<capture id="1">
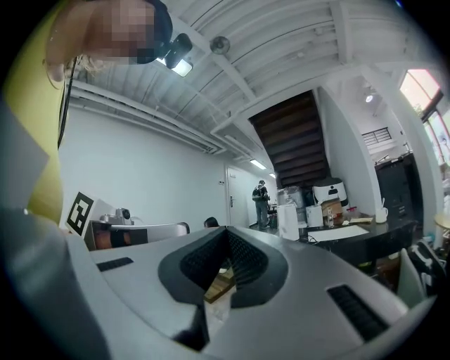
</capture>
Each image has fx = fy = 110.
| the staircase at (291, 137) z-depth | 1.96 m |
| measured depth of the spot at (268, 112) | 1.76 m |
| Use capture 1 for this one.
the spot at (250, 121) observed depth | 1.91 m |
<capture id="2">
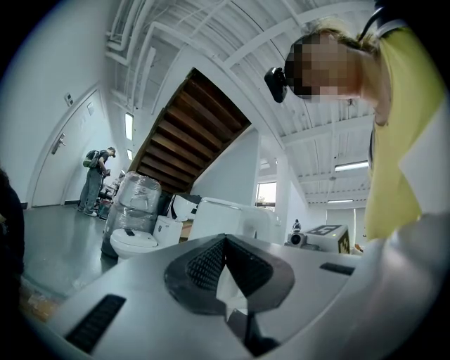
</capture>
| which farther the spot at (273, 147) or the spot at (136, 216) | the spot at (273, 147) |
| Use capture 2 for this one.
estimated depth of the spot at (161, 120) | 1.44 m |
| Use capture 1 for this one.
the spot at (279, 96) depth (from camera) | 1.29 m |
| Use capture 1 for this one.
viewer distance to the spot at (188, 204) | 2.09 m |
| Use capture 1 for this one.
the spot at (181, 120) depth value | 2.02 m |
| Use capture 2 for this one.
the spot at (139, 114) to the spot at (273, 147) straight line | 3.03 m |
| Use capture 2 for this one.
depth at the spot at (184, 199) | 1.47 m |
